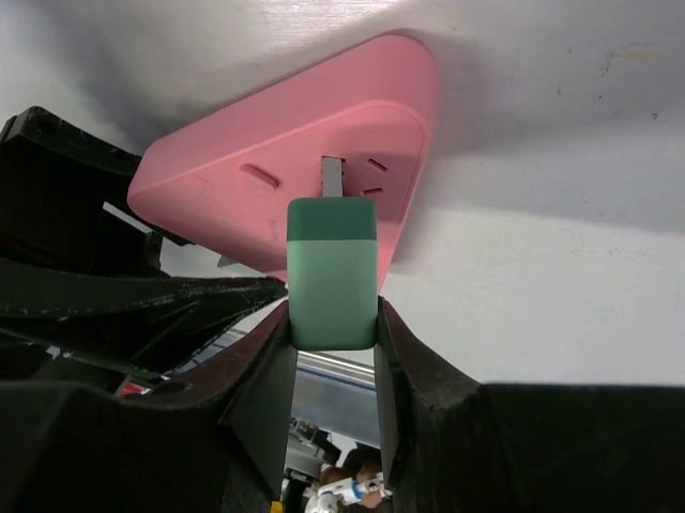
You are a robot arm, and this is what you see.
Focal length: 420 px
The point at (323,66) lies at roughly 136 mm from the camera.
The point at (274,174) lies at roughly 146 mm from the camera.
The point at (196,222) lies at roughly 180 mm from the camera.
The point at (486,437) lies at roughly 32 mm from the camera.
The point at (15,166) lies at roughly 178 mm from the camera.
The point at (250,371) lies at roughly 84 mm from the camera.
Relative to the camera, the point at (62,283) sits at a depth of 160 mm.
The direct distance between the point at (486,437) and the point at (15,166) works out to 218 mm.
